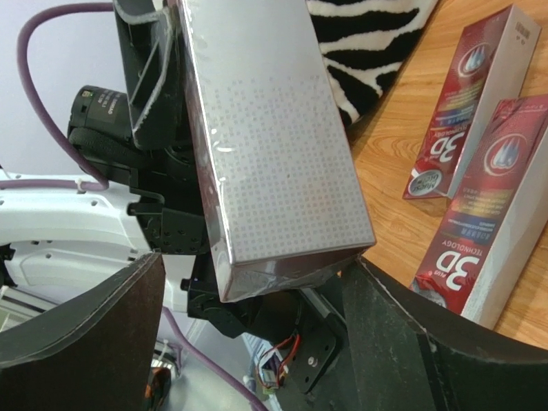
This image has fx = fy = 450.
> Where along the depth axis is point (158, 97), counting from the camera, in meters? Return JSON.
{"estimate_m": 0.194}
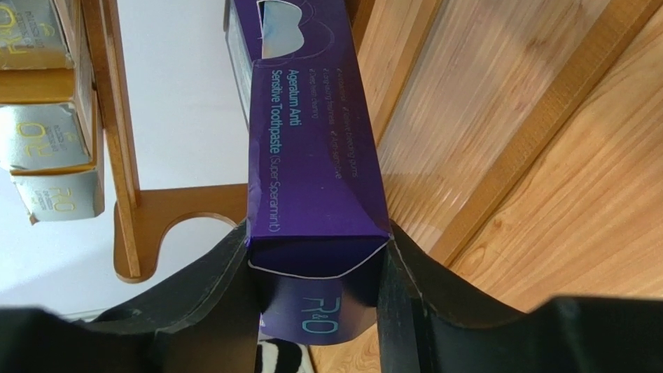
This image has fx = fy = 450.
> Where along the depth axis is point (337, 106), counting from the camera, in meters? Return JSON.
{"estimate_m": 0.144}
